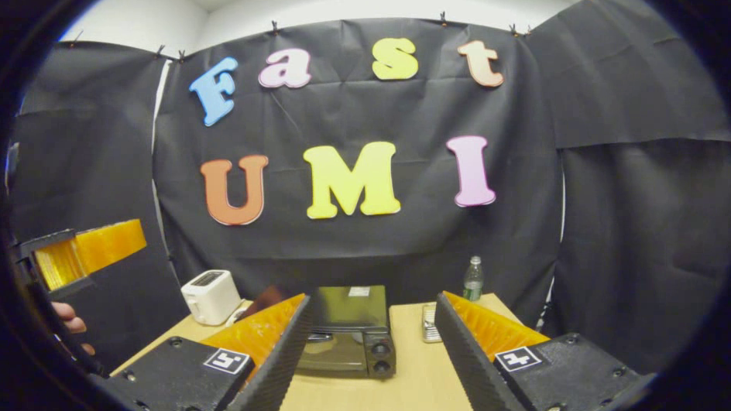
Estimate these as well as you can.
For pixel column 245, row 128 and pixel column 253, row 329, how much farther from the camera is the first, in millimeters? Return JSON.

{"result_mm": 766}

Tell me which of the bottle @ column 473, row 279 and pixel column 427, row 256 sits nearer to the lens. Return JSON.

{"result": "bottle @ column 473, row 279"}

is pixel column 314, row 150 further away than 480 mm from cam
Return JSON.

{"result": true}

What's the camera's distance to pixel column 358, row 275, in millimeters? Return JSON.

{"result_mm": 901}

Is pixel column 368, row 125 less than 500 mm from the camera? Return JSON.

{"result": false}

